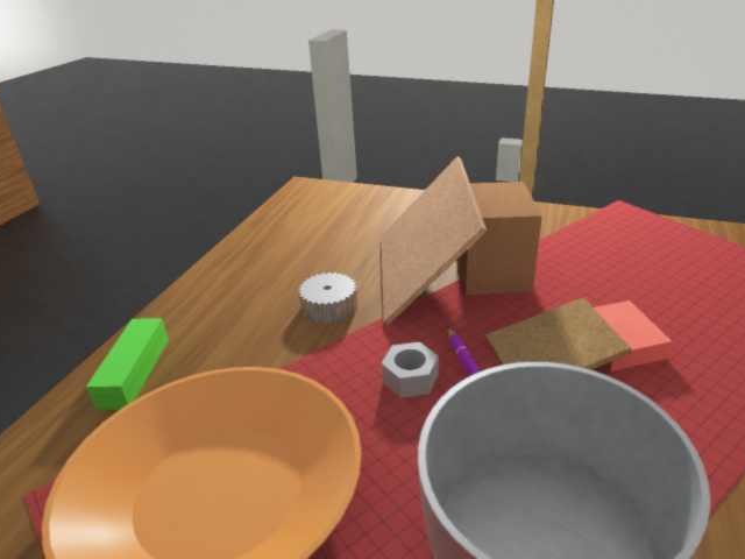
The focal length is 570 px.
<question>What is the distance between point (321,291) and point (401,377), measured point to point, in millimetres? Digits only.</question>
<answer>113</answer>
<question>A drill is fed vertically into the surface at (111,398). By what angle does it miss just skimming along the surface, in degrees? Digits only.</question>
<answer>0</answer>
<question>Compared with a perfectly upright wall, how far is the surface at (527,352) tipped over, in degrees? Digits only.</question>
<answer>77</answer>
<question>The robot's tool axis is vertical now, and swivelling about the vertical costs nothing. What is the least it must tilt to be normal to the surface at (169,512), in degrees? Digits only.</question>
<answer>0</answer>
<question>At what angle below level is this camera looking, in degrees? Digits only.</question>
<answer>33</answer>
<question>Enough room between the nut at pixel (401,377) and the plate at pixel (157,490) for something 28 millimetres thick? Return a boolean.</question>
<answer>True</answer>
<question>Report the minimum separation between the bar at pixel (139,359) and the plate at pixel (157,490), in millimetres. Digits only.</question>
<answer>24</answer>
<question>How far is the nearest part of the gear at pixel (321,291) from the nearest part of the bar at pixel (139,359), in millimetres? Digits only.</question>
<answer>95</answer>
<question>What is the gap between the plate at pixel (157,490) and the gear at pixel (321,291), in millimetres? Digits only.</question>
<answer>77</answer>
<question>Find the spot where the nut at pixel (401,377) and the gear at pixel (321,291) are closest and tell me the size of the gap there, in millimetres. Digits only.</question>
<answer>64</answer>
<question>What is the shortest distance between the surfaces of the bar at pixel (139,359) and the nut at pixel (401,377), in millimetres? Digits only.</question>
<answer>155</answer>
